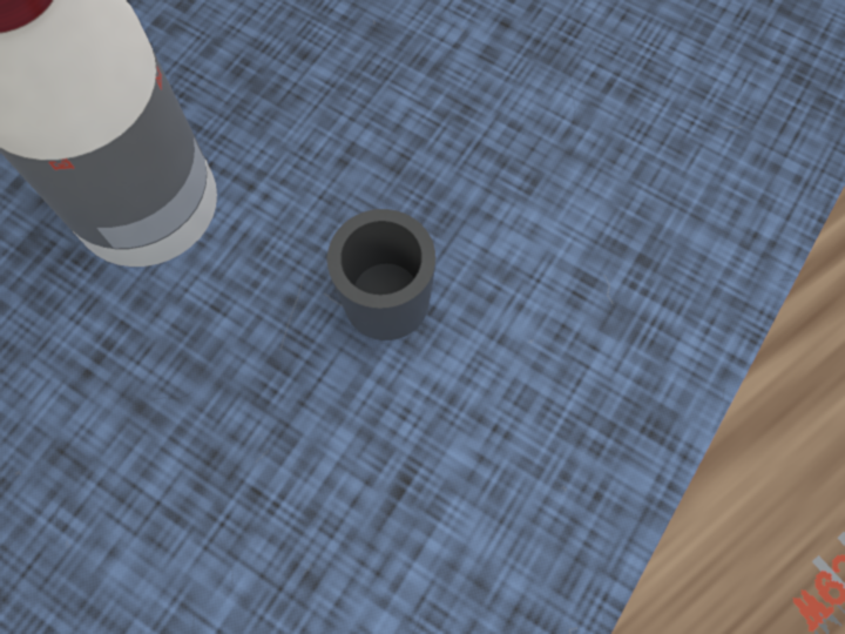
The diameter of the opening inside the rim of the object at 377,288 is 2.6 centimeters.
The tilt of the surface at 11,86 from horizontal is 60°.
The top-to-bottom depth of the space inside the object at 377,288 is 3.1 centimeters.
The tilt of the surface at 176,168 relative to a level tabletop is 90°.
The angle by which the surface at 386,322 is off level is 87°.
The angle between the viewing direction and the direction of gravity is 20°.
